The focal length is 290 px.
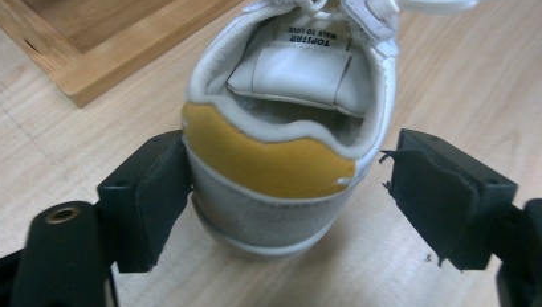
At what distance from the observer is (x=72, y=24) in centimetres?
17.2

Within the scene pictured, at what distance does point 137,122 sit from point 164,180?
84mm

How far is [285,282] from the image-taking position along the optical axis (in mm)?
121

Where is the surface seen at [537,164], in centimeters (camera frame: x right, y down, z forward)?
(13.8, 0.6, 14.7)

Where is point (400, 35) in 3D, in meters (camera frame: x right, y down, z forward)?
(0.084, -0.077, 0.185)

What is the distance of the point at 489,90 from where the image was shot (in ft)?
0.547

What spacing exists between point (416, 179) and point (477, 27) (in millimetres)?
168

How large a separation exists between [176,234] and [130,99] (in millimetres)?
79

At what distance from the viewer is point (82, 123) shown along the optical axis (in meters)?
0.148

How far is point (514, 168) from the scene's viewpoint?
0.146 meters

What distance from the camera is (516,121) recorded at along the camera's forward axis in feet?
0.517

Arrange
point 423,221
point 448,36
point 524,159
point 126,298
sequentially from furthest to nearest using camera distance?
point 448,36
point 524,159
point 126,298
point 423,221

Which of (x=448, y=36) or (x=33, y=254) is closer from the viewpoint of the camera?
(x=33, y=254)

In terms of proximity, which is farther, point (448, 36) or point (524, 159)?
point (448, 36)

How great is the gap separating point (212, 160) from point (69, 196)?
0.091 metres

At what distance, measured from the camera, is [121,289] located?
118mm

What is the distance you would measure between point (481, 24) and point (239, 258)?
0.707 feet

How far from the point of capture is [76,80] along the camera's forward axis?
15.1cm

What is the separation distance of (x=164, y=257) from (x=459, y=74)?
0.624ft

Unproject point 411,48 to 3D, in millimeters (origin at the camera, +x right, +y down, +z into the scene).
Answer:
(89, -66, 180)

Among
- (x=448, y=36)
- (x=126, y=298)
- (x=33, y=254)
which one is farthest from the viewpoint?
(x=448, y=36)

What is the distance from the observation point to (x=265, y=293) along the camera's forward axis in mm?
119

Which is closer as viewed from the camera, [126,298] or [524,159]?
[126,298]
